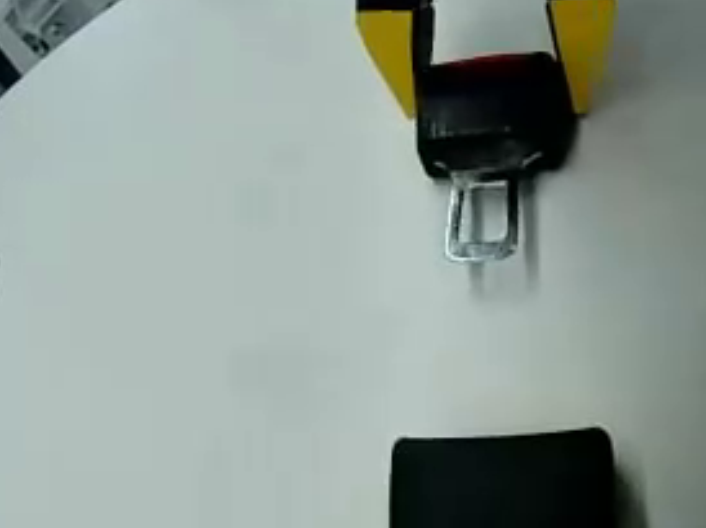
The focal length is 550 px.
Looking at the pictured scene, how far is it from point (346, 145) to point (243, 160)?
51 mm

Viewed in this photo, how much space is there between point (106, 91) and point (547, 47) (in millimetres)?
311

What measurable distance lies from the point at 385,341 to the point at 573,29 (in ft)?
0.389

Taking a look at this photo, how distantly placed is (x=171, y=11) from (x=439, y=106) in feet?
1.113

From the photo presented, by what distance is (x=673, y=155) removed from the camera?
15.8cm

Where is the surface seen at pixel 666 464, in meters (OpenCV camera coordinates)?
(0.077, 0.048, 0.111)

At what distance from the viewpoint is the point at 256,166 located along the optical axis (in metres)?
0.232

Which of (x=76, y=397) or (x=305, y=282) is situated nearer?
(x=305, y=282)

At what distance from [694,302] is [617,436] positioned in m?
0.046

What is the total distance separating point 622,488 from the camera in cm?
11.3

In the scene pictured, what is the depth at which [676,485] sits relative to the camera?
0.352 ft

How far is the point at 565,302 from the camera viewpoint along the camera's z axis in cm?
14.5

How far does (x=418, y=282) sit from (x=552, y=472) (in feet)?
0.275

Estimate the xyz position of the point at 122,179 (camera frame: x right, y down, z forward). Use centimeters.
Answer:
(-12.8, -5.1, 28.0)

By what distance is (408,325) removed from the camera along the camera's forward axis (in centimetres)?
16.1

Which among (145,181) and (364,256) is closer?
(364,256)

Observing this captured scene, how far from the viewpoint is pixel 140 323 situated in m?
0.212

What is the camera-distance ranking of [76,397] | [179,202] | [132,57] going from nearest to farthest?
[76,397], [179,202], [132,57]

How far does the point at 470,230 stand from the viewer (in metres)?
0.172

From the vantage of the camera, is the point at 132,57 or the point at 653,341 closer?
the point at 653,341

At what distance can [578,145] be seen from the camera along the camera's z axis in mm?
174

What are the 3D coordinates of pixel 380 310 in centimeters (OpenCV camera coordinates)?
(0.8, 1.4, 16.8)

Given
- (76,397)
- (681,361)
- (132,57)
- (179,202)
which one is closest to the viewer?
(681,361)
